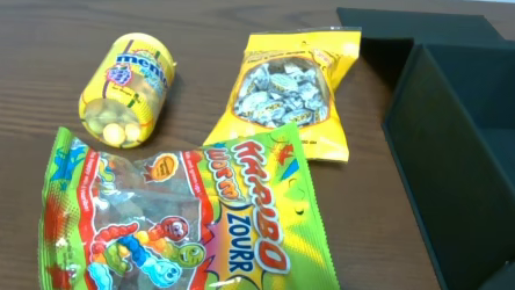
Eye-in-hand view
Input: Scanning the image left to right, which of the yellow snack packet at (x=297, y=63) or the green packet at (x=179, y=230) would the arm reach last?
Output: the yellow snack packet
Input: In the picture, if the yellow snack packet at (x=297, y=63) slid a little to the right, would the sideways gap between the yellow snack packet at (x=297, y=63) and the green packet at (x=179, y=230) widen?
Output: yes
